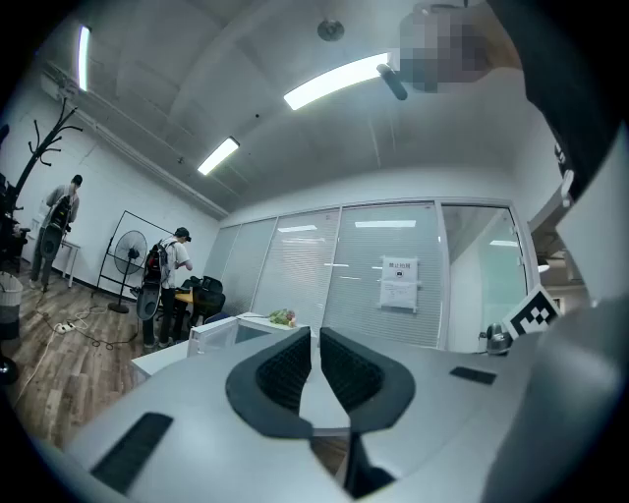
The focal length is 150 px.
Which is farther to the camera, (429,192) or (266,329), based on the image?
(429,192)

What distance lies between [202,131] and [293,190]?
2.524 metres

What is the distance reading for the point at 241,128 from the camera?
2169 millimetres

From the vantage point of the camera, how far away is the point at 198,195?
2896 mm

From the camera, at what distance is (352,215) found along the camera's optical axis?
1784 mm

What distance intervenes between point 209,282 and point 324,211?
1852mm

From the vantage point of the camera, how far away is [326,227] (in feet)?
6.248

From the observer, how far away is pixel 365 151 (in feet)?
6.875

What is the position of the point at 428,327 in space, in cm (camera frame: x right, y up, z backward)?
(98.5, -66.3, -102.5)

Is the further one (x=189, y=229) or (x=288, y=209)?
(x=189, y=229)

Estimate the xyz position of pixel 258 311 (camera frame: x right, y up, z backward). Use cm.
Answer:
(-81.0, -87.4, -199.0)

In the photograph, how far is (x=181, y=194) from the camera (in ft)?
9.515

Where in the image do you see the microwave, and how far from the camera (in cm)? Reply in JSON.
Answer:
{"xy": [228, 334], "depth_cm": 63.3}

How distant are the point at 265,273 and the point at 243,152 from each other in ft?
8.920

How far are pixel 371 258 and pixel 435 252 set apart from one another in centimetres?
65.0

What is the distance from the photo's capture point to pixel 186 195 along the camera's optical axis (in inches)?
118.70

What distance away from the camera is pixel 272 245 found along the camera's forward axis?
2314 mm

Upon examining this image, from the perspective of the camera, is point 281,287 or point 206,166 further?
point 206,166
